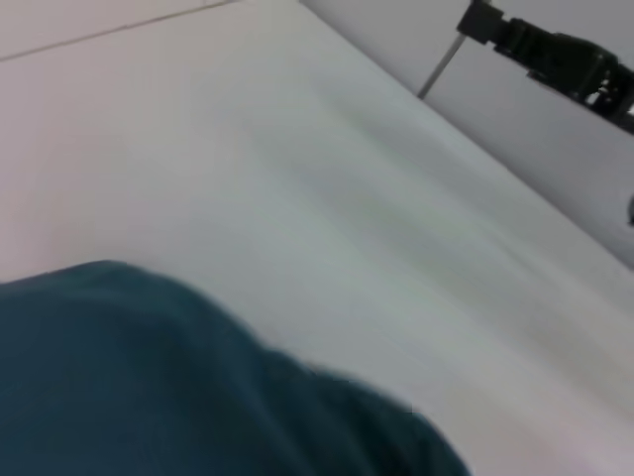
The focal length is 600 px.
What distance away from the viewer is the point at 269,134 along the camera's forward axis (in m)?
0.452

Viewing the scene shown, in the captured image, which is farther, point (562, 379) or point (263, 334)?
point (562, 379)

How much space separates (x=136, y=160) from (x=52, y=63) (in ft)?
0.304

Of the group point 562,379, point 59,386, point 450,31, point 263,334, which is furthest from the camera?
point 450,31

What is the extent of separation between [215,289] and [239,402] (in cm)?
6.9

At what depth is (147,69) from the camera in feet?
1.435

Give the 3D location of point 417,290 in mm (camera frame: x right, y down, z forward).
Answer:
(73, 33, 411)

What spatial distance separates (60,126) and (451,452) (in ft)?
0.964

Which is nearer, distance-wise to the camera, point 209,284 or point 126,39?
point 209,284

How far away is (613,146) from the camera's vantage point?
516 millimetres

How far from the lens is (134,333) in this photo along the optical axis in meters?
0.295

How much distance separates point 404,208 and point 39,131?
259mm

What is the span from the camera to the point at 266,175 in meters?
0.420

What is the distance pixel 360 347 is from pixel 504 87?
30.6 centimetres

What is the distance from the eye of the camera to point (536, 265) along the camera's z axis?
1.615ft

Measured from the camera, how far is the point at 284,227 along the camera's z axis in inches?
15.50

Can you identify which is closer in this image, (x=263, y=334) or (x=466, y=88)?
(x=263, y=334)

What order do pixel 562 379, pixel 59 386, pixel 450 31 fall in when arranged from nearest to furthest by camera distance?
1. pixel 59 386
2. pixel 562 379
3. pixel 450 31

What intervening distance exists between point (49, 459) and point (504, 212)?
40.6 cm

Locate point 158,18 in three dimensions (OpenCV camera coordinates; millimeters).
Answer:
(-122, -178, 486)

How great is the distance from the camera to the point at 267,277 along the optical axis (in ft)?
1.184

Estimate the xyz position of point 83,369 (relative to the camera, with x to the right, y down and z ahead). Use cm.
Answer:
(-10.2, 5.8, 27.4)

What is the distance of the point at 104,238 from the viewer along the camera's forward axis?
328mm
